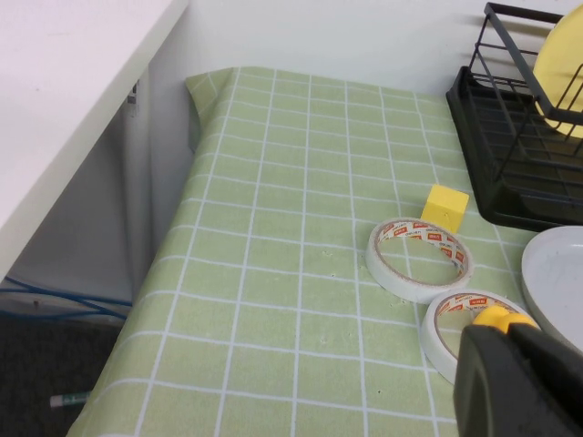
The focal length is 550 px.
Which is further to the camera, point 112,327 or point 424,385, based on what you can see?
point 112,327

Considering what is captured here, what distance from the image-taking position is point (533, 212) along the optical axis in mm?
551

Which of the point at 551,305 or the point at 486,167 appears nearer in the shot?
the point at 551,305

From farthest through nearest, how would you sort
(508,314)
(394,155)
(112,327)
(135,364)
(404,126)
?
(112,327)
(404,126)
(394,155)
(508,314)
(135,364)

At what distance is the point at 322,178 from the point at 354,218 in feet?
0.230

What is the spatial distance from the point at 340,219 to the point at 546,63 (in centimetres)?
34.2

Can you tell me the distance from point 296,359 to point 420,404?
9.2 cm

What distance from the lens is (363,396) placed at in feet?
1.267

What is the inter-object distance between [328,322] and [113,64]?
348mm

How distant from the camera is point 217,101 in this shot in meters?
0.712

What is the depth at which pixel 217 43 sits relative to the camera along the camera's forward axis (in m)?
0.773

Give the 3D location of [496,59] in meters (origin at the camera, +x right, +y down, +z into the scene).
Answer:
(0.284, -0.228, 0.758)

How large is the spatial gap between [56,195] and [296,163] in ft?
0.837

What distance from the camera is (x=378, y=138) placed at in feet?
2.189

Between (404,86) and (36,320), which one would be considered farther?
(36,320)

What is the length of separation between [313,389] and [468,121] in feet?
1.435

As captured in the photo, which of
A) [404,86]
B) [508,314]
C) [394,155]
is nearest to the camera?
[508,314]

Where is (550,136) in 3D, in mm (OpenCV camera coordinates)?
(330, -113, 699)

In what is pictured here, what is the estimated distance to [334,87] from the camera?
0.759 m

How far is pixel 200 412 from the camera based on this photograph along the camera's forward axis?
36.1cm

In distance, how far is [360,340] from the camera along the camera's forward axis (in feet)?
1.389

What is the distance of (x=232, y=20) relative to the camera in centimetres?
75.2

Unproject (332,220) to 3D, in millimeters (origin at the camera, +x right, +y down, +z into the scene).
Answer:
(43, -5, 532)
